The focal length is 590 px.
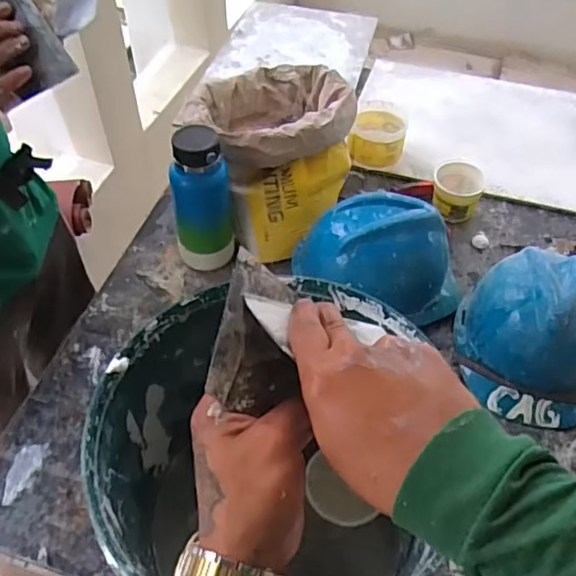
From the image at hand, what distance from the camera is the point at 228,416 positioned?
34.5cm

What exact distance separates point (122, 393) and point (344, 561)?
272mm

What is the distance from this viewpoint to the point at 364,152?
1.14 meters

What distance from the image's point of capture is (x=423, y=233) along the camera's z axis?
86.2 cm

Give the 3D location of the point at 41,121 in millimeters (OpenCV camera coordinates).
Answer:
(-716, -484, 1705)

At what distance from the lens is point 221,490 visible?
0.32 m

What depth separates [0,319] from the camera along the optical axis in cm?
90.7

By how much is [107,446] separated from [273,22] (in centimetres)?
129.7

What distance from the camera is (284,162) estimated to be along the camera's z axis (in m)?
0.91

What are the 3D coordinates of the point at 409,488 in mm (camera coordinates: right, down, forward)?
(58, 96, 280)

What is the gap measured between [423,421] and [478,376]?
605mm

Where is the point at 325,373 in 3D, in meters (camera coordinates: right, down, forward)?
(0.020, 0.046, 0.316)

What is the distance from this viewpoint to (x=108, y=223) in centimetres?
182.0

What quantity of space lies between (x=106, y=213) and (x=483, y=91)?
1.13 m

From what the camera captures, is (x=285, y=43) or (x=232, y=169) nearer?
(x=232, y=169)

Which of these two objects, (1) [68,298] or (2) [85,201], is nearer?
(1) [68,298]

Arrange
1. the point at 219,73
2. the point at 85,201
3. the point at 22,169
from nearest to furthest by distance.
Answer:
the point at 22,169 → the point at 219,73 → the point at 85,201

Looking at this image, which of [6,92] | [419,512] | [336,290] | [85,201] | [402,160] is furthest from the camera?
[85,201]

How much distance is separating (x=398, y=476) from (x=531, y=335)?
0.57 metres

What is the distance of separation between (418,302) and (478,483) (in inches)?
23.76

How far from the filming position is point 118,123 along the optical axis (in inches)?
69.72

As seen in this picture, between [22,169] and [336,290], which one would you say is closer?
[336,290]

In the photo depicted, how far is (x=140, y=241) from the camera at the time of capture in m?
1.02
